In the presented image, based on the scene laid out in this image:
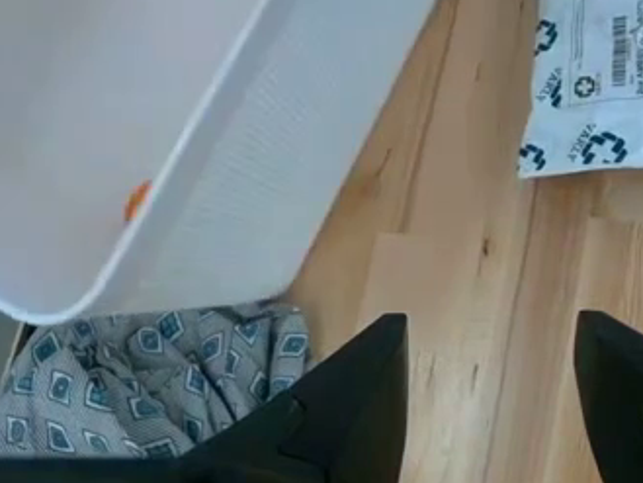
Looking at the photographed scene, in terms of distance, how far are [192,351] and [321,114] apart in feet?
0.592

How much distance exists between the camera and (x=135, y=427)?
37.1 centimetres

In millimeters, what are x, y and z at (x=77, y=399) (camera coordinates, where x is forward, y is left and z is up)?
(373, 130, -86)

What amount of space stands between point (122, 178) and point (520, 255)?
27.6 centimetres

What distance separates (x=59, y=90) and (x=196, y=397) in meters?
0.258

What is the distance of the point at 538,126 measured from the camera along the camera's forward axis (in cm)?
35.3

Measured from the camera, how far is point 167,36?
483 mm

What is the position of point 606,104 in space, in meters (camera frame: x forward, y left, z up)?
(0.326, -0.156, 0.076)

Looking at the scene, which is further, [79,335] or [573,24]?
[79,335]

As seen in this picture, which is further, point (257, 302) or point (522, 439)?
point (257, 302)

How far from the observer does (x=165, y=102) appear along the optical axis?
47.0 centimetres

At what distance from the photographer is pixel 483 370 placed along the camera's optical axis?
0.368 m

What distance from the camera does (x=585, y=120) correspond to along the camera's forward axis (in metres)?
0.331

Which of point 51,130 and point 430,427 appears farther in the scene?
point 51,130

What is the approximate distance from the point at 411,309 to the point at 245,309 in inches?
4.19

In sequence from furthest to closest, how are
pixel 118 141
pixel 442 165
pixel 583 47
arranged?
pixel 118 141 → pixel 442 165 → pixel 583 47

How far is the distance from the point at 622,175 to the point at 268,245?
8.35 inches

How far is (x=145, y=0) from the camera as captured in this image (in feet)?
1.631

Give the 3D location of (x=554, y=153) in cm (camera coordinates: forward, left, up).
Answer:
(34.1, -13.1, 5.0)

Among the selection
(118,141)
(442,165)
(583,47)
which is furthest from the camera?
(118,141)

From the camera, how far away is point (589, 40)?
0.342 metres

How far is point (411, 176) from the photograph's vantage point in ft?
1.367

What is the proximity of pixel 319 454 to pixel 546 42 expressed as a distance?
0.359 m
